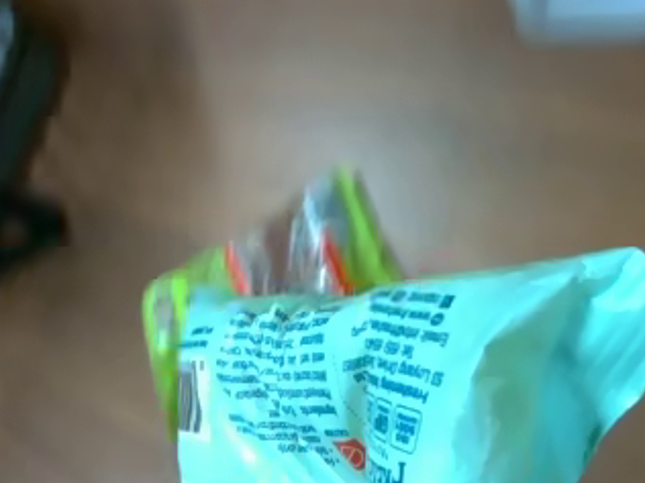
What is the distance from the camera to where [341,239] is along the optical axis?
0.420m

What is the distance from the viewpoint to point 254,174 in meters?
0.500

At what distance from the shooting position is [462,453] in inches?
2.73

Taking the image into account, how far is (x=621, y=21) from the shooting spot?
0.373 meters

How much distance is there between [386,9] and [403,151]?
11.3 centimetres

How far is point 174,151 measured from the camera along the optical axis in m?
0.547

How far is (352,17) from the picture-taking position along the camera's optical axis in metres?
0.494

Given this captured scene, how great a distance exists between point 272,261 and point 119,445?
18.2cm

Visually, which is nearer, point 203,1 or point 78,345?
point 78,345

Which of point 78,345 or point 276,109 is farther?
point 78,345

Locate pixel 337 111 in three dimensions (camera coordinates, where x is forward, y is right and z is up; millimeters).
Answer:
(477, 13, 91)

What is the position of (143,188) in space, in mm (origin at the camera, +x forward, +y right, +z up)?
(554, -135, 40)

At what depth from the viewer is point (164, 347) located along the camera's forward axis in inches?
18.99

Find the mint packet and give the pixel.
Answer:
[390,410]

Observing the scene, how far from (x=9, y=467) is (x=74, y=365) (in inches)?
3.75

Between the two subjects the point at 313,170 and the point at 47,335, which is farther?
the point at 47,335

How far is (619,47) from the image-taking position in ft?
1.251

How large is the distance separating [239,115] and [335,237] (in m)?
0.154
